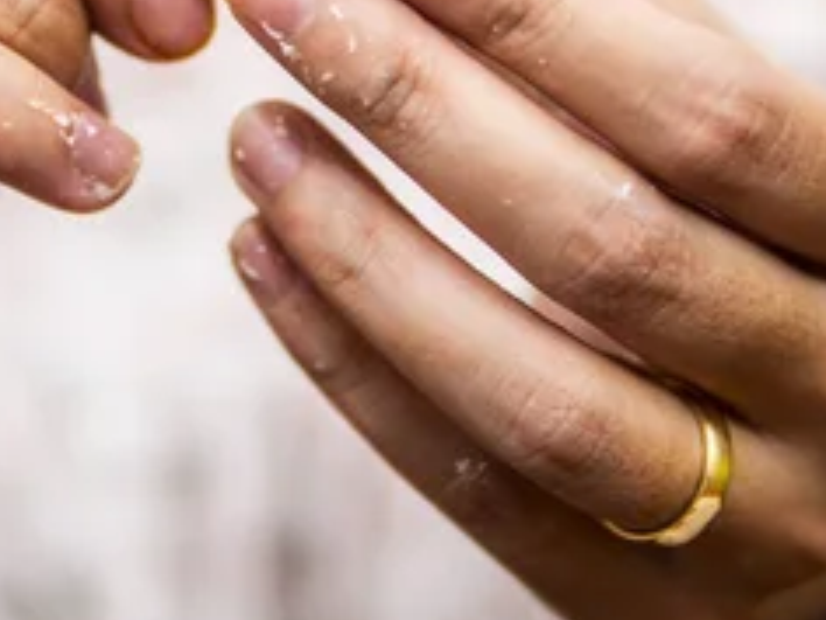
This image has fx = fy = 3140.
Prompt: What distance is the gold ring seen at 705,481 from the camera at? Reply in plain English.
Response: 18.0 inches from the camera.

Prompt: What's the overall length of the gold ring seen at 705,481? Reply in plain English.
Response: Best guess, 0.8 inches.

